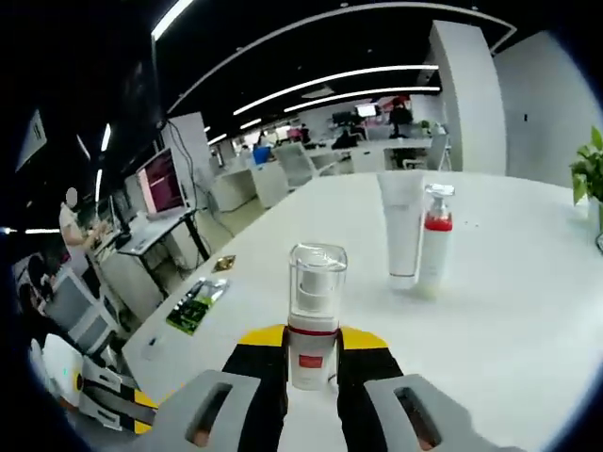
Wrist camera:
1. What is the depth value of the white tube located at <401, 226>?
Roughly 23.3cm.
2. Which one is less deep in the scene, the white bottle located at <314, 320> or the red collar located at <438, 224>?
The white bottle.
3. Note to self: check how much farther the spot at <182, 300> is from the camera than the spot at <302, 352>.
Roughly 26.7cm.
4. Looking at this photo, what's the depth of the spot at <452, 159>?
Roughly 217.6cm.
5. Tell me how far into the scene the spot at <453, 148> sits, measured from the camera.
Roughly 206.3cm.
